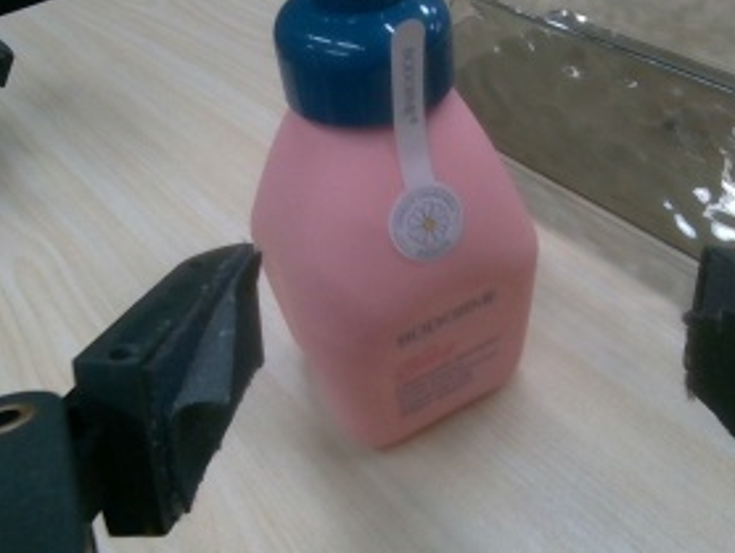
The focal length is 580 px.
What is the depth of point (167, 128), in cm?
32.6
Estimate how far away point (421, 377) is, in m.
0.161
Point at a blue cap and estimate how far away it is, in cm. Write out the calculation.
Position in the image: (339, 17)
Opposite edges: (276, 42), (450, 33)
Apparent size = √((450 - 276)² + (42 - 33)²) = 174 px
Real size ≈ 3.5 cm
Depth = focal length · real size / apparent size = 580 · 3.5 / 174 = 11.7 cm
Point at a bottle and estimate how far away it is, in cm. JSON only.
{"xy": [395, 236], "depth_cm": 12.8}
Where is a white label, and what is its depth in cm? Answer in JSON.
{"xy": [426, 218], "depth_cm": 12.9}
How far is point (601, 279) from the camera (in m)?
0.232
